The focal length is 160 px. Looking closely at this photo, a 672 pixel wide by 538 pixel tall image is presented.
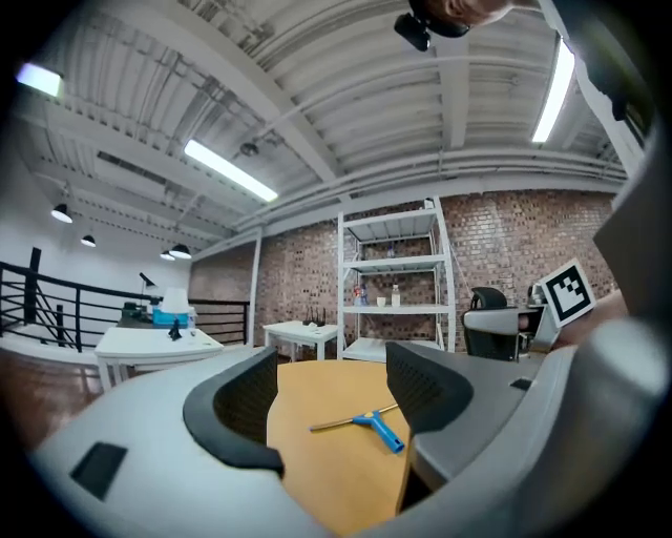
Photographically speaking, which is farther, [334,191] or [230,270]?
[230,270]

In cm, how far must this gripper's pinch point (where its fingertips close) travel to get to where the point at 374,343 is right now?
182.2

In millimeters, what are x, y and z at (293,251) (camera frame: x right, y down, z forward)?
(-781, -309, 2915)

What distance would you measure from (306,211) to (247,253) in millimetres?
1952

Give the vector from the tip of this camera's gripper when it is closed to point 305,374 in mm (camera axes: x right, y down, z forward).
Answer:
(-148, 446, 543)

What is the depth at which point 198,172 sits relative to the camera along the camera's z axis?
191.6 centimetres

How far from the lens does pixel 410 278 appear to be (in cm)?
186.2

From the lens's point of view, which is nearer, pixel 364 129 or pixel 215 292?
pixel 364 129

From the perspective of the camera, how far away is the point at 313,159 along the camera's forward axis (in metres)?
1.665

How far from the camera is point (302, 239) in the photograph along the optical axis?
286.4 cm

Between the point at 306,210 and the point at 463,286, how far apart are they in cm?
282.3

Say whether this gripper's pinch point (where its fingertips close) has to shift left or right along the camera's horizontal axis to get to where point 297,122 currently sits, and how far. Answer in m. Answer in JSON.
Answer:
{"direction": "left", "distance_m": 0.390}

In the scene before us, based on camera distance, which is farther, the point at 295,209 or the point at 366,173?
the point at 295,209

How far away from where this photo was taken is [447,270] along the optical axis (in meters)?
1.123

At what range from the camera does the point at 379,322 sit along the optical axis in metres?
1.924

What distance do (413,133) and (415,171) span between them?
518 millimetres

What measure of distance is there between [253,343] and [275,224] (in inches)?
104.29

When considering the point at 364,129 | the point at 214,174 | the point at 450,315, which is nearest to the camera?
the point at 450,315

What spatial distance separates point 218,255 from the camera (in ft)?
14.934

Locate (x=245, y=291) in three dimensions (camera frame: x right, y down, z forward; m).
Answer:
(-2.147, 0.564, 3.476)

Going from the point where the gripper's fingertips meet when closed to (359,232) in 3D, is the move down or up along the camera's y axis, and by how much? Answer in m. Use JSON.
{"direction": "up", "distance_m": 0.492}

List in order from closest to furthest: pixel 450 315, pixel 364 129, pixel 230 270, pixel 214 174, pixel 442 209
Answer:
pixel 450 315 < pixel 364 129 < pixel 442 209 < pixel 214 174 < pixel 230 270

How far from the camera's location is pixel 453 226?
5.668 ft

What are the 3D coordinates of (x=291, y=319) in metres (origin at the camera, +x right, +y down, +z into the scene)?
(-0.771, 0.919, 2.671)

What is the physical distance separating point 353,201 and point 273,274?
81.39 inches

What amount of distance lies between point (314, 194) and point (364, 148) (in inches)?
40.72

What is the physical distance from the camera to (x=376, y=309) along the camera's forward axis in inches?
52.35
